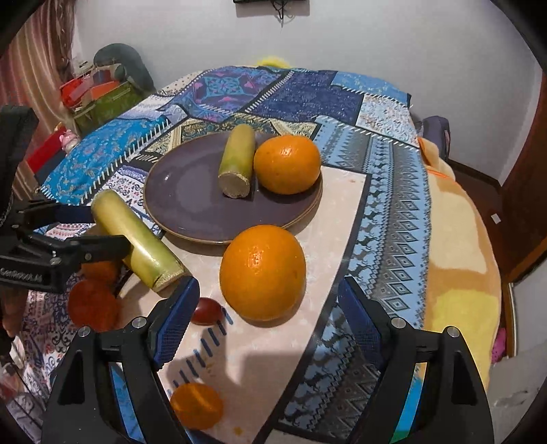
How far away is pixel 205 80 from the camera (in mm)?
408

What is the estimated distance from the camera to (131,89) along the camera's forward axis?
106.9 centimetres

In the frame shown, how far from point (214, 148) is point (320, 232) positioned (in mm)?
180

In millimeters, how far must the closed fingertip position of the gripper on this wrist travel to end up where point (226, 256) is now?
32

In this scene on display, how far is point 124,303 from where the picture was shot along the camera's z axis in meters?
0.15

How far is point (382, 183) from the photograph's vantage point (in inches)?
8.68

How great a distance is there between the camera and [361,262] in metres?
0.17

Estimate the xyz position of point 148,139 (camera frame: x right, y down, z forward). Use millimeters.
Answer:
(-205, -151, 303)

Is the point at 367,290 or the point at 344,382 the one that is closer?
the point at 344,382

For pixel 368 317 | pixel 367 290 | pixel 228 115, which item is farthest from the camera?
pixel 228 115

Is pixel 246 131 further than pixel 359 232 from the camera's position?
Yes

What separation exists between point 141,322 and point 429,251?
0.772 ft

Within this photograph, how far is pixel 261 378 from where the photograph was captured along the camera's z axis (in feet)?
0.39

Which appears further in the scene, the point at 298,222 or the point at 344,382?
the point at 298,222

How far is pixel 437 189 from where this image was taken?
209mm

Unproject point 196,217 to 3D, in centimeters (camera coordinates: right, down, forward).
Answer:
(-6.7, -0.8, 19.5)

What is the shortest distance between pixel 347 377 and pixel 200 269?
143 mm

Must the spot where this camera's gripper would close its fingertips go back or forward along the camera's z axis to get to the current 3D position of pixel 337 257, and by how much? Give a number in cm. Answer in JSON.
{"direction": "forward", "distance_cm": 4.4}

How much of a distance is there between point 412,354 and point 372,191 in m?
0.19

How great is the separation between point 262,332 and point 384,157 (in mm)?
266

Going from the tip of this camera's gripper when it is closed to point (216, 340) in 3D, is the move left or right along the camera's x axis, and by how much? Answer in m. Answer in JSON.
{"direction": "left", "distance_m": 0.038}

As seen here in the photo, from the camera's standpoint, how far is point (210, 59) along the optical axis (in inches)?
39.54

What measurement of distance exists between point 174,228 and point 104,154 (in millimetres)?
264

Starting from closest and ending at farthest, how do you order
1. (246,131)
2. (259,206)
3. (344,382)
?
(344,382) → (259,206) → (246,131)

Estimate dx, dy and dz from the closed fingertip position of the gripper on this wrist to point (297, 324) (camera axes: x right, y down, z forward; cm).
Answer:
(2.1, 3.5, 1.3)

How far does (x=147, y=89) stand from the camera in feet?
3.76

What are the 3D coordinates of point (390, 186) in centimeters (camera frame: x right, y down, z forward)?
(14.5, -4.7, 21.6)
